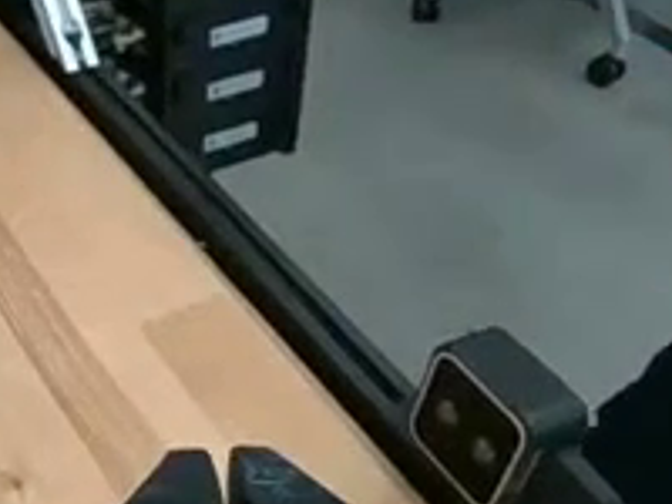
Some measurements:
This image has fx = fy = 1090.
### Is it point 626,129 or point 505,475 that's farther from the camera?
Point 626,129.

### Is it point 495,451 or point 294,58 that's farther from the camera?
Point 294,58.

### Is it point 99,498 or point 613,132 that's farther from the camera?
Point 613,132.

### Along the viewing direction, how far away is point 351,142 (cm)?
It's about 216.5 cm away.

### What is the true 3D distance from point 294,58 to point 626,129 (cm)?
They're about 161.3 cm apart.

